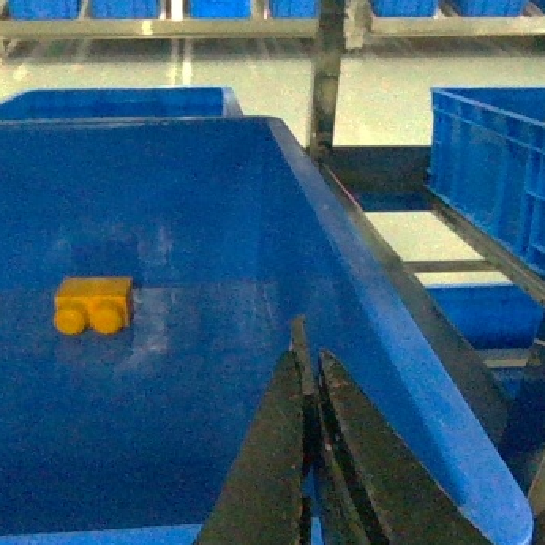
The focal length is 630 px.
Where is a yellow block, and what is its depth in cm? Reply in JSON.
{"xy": [93, 305], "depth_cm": 55.6}
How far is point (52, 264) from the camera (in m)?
0.624
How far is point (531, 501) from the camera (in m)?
0.336
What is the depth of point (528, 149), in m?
0.702
